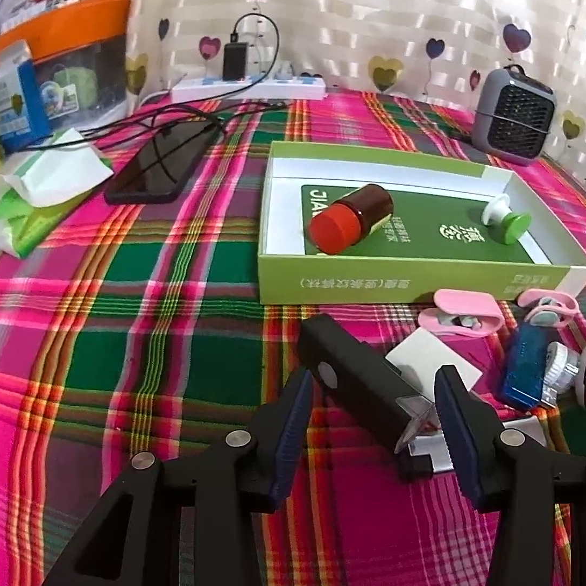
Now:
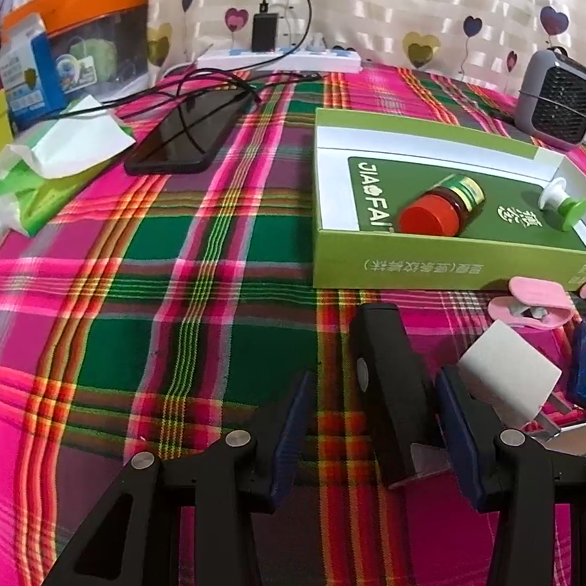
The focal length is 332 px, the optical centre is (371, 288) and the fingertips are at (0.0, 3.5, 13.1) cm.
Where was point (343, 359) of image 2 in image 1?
[283, 364]
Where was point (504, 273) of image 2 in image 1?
[432, 286]
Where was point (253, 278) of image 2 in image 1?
[212, 296]
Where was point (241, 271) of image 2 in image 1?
[202, 290]
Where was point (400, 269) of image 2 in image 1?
[333, 286]
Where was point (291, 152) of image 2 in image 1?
[251, 182]
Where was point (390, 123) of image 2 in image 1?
[341, 152]
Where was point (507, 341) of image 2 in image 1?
[426, 346]
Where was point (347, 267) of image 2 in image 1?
[287, 286]
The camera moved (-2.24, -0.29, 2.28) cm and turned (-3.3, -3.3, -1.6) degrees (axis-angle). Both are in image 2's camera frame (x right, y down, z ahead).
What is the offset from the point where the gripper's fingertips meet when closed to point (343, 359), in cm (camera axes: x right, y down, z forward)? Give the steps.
In image 1: (283, 364)
Lens distortion: small
Without the rotation = (283, 364) rotated by (3.3, 3.3, 1.6) degrees = (302, 341)
Parallax in x = 302 − 343 = -41 px
Pixels from centre = 302 − 371 = -69 px
Depth = (focal length × move right − pixels from centre × move ahead) / parallax = (332 × (-2.24) − (-69) × 2.28) / (-41) = (-743.68 − (-157.32)) / (-41) = -586.36 / (-41) = 14.3 cm
Right of the camera = (x − centre x) × depth / focal length = (343 − 371) × 14.3 / 332 = -1.2 cm
Down from the camera = (y − centre y) × depth / focal length = (359 − 288) × 14.3 / 332 = 3.1 cm
From the fingertips = (right, down, depth) − fingertips = (-1.2, 3.1, 14.3) − (0.0, 3.5, 13.1) = (-1.2, -0.4, 1.2) cm
Between the fingers? maybe
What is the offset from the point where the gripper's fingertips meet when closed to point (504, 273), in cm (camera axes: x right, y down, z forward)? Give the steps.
In image 1: (432, 286)
Lens distortion: too large to triangulate
Depth by eye ≈ 16.0 cm
Right of the camera ≈ 6.8 cm
Down from the camera ≈ -0.8 cm
From the fingertips = (right, down, depth) − fingertips = (6.8, -0.8, 16.0) − (0.0, 3.5, 13.1) = (6.8, -4.3, 2.9) cm
Between the fingers? no
